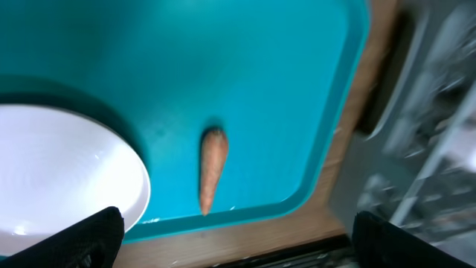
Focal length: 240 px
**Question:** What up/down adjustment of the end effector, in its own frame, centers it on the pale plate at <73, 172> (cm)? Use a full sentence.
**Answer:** The up/down offset of the pale plate at <73, 172> from the tool axis, in the tool frame, is 6 cm down.

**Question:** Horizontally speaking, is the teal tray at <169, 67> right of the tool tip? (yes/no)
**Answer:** No.

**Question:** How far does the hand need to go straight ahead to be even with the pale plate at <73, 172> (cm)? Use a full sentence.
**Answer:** The forward distance from the fingertips along the gripper's axis to the pale plate at <73, 172> is 12 cm.

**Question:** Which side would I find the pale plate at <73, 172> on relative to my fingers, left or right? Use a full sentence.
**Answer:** Compared with the jaws, the pale plate at <73, 172> is off to the left.

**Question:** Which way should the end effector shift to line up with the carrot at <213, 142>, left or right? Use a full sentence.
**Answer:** The carrot at <213, 142> is positioned to the gripper's left.

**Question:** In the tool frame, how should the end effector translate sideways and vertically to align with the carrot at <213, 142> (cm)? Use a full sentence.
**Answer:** The alignment correction needed for the carrot at <213, 142> in the gripper's own frame is 2 cm left and 4 cm down.

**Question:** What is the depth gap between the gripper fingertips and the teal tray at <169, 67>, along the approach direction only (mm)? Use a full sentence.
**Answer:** The axial distance from the jaws to the teal tray at <169, 67> is 150 mm.

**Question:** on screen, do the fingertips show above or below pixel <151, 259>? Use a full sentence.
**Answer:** The fingertips appear above pixel <151, 259> in the picture.

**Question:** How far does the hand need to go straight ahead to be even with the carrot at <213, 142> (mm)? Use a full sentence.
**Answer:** The carrot at <213, 142> lies ahead of the gripper tips, along the gripper axis, by 144 mm.

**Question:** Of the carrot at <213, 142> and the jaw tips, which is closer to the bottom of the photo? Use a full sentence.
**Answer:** The jaw tips are nearer the bottom of the photo than the carrot at <213, 142>.

